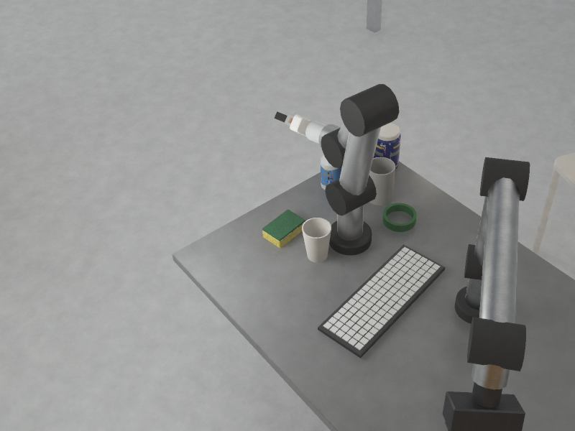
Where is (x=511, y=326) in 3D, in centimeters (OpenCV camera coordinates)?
(37.2, 18.5, 118.7)

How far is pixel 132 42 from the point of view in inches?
166.85

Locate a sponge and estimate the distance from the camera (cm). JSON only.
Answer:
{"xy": [283, 228], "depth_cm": 194.3}

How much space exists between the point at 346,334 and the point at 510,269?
0.534m

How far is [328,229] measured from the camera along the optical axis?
6.115 feet

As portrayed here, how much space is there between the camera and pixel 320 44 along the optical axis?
4109 mm

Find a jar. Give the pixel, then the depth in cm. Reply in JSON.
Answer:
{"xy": [389, 143], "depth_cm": 206.4}

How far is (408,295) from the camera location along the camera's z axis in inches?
70.01

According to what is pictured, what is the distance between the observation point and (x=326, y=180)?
207.1 cm

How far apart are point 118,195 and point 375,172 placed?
1568 mm

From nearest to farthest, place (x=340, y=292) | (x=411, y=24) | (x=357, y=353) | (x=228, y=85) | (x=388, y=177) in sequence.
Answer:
(x=357, y=353)
(x=340, y=292)
(x=388, y=177)
(x=228, y=85)
(x=411, y=24)

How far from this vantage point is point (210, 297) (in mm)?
1842

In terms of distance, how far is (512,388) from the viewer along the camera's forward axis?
1.590 m

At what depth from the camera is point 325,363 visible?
1.661m

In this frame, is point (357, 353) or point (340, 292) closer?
point (357, 353)

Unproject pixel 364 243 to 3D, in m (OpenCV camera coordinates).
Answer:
(0.205, 0.073, 1.891)

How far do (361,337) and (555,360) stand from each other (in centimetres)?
44.7

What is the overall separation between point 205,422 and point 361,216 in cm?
98.4

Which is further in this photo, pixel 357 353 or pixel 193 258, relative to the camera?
pixel 193 258
